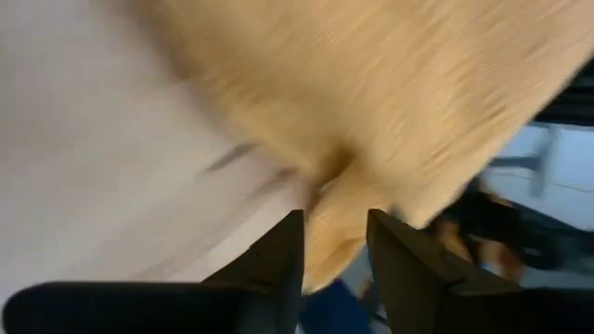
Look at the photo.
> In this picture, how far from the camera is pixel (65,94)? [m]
0.119m.
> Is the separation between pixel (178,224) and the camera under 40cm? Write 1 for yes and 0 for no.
1
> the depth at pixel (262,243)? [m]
0.076m.
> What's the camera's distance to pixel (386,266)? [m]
0.084m.
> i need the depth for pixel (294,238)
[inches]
3.1in.
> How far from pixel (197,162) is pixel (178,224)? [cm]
3.6cm.
